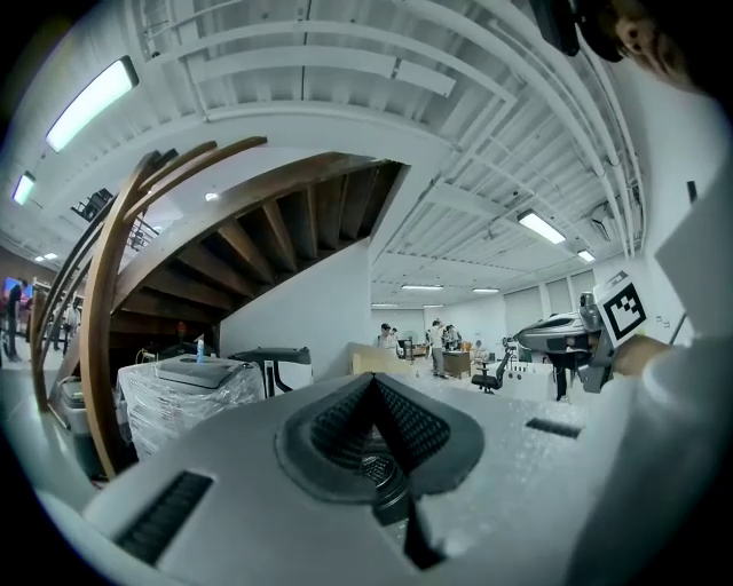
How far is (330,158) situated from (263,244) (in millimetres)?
796

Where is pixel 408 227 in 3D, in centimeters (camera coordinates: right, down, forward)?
(52.6, -84.8, 220.5)

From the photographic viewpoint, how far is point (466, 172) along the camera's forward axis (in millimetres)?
1287

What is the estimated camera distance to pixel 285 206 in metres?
1.039

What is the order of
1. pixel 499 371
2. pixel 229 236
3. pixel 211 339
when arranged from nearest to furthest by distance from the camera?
1. pixel 229 236
2. pixel 211 339
3. pixel 499 371

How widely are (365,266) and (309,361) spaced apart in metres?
1.306

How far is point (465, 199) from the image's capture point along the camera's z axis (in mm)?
1468

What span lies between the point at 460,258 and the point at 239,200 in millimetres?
3450

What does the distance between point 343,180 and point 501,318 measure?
6076 mm

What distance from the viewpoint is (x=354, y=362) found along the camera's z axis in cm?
134.6

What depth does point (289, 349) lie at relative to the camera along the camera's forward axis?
153.0 centimetres

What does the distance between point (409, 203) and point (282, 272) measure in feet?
4.978

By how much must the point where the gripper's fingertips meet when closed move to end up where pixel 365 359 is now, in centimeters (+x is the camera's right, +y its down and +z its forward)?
(-3.4, 54.3, 130.8)

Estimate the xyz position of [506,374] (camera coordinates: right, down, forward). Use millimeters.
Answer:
(2705, 1662, 2664)

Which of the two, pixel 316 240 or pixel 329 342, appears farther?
pixel 329 342

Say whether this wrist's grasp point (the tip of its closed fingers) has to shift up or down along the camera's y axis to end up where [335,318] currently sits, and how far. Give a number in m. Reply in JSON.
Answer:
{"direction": "down", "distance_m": 0.276}

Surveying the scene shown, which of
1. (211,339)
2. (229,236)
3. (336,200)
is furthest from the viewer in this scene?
(211,339)

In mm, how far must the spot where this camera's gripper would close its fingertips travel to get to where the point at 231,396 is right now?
774

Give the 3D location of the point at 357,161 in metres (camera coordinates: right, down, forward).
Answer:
(-0.068, -0.794, 0.921)

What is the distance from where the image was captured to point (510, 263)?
10.676 feet

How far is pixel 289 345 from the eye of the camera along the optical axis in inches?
69.49

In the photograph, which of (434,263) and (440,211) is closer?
(440,211)

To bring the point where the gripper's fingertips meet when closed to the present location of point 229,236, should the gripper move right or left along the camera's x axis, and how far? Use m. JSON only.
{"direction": "left", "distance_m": 0.793}

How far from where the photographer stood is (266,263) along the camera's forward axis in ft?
4.830

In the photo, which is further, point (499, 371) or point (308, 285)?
point (499, 371)

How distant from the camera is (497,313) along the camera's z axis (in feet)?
16.166

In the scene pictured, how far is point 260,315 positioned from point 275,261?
66.1 cm
